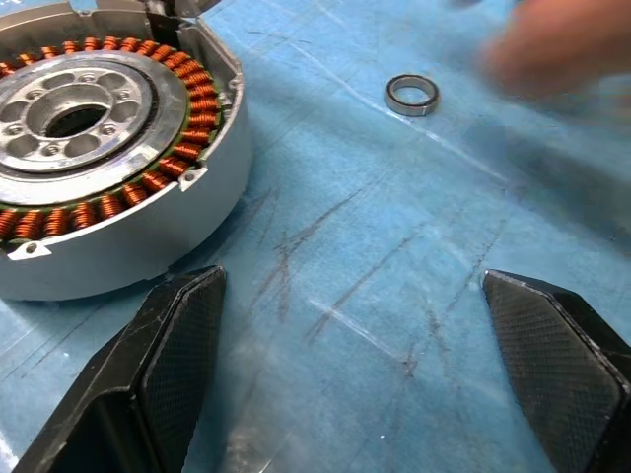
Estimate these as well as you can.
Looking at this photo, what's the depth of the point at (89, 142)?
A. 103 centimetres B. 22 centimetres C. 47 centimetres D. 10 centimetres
D
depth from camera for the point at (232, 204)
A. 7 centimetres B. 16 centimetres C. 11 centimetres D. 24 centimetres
C
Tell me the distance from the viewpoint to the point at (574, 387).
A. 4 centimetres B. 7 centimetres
B
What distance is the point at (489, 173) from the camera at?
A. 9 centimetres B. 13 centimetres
B
